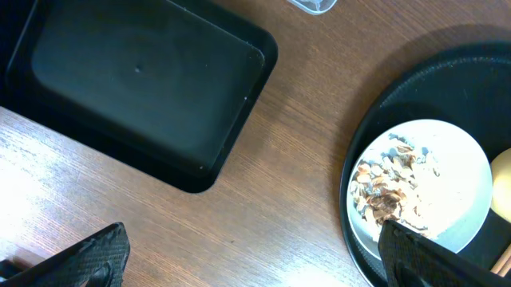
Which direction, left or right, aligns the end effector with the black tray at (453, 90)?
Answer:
right
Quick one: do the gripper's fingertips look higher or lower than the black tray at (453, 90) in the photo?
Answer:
Lower.
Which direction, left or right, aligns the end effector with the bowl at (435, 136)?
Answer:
right
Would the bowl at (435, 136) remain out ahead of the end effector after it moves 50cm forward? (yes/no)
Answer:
No.
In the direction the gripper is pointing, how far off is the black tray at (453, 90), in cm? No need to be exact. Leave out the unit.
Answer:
25
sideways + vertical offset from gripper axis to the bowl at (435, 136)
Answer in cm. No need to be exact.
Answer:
right by 22 / down by 6
